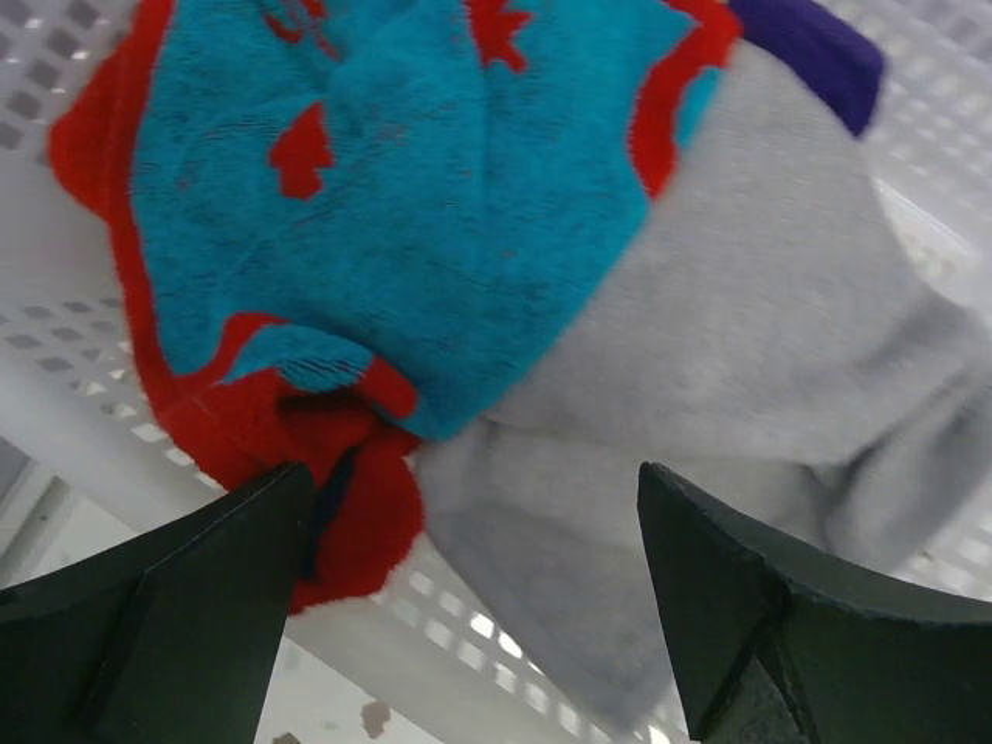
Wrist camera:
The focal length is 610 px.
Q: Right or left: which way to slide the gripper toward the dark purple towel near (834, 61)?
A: right
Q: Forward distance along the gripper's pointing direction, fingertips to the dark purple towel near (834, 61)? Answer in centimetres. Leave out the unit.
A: 12.4
